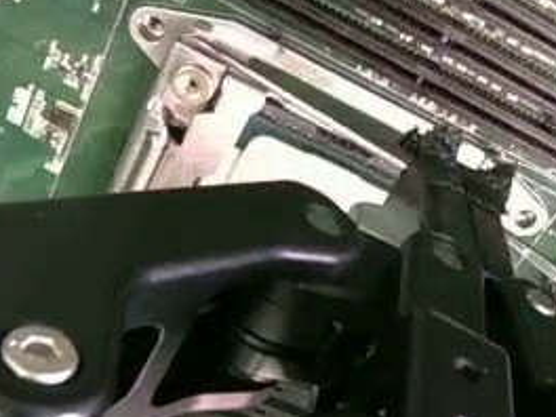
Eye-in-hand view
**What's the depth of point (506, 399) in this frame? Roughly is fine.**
About 9cm from the camera.

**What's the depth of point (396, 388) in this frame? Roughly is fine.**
About 9cm from the camera.

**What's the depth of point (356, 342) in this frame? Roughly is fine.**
About 11cm from the camera.

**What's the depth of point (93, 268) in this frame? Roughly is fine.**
About 9cm from the camera.

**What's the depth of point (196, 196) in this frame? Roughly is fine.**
About 11cm from the camera.

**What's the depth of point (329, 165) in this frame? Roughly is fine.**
About 18cm from the camera.

